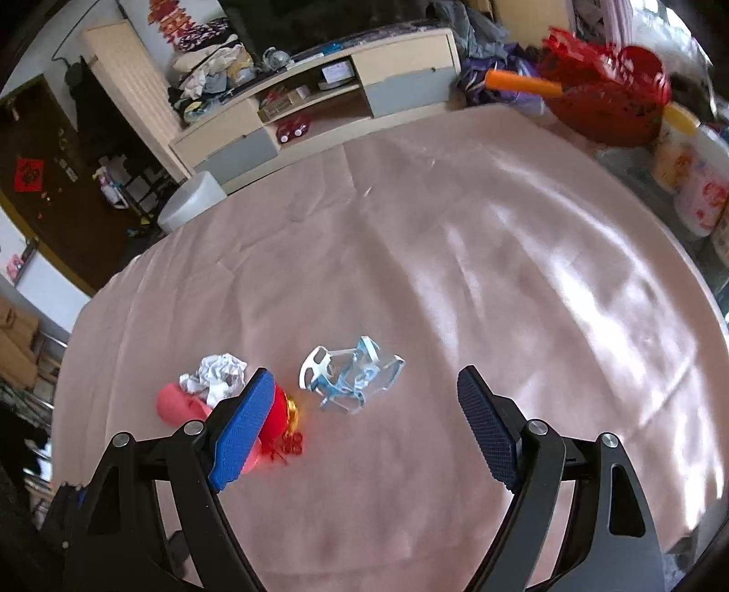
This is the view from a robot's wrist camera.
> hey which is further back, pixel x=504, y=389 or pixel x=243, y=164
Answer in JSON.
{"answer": "pixel x=243, y=164"}
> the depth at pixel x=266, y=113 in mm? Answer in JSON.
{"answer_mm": 1085}
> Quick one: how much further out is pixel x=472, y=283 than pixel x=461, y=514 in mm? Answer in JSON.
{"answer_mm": 68}
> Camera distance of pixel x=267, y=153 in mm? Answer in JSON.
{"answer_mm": 1214}
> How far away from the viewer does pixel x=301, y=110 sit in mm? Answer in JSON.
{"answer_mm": 1198}
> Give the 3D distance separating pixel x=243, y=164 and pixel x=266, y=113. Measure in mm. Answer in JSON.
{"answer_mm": 289}
